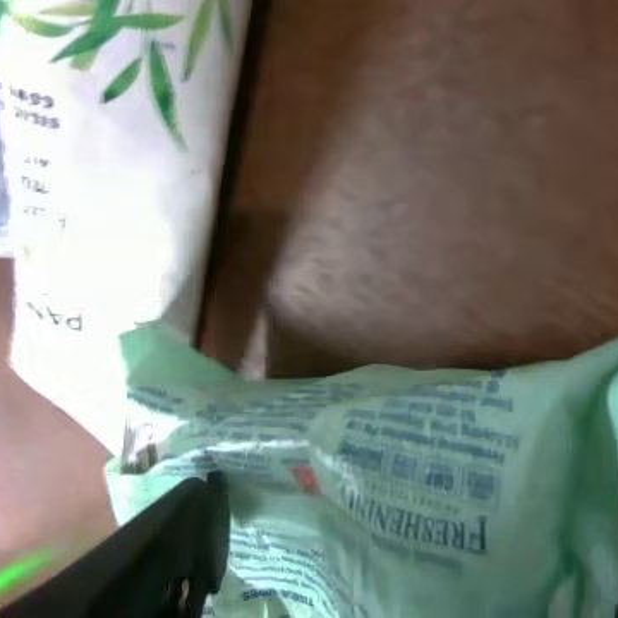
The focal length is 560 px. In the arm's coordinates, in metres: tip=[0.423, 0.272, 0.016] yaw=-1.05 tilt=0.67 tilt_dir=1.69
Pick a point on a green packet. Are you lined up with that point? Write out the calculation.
Green packet: at (399, 481)
Going straight down, the gripper lands at: (374, 511)
Offset right in the image ≈ 0.011 m
Offset up in the image ≈ 0.012 m
Image right, in the arm's axes = (cos(yaw), sin(yaw)) = (cos(-1.05), sin(-1.05)) = (0.498, -0.867)
Image up, in the arm's axes = (-sin(yaw), cos(yaw)) = (0.867, 0.498)
Move = offset right · image right + offset up · image up = 0.011 · (0.498, -0.867) + 0.012 · (0.867, 0.498) = (0.016, -0.004) m
Goal = tip + move = (0.423, 0.272) + (0.016, -0.004) = (0.439, 0.268) m
Length of the move = √(0.016² + (-0.004)²) = 0.016 m
Lined up (within 0.02 m)? 0.016 < 0.02, so yes
